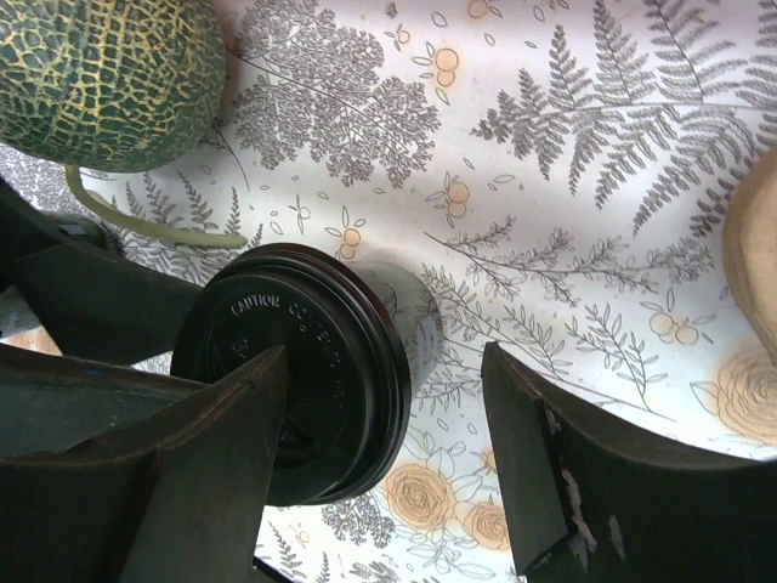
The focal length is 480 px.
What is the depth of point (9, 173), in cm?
35.9
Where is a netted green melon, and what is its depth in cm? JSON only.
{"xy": [112, 84], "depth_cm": 18.4}
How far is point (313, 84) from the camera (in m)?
0.24
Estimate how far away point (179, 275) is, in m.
0.31
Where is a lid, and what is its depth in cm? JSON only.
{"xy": [289, 296], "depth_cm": 14.8}
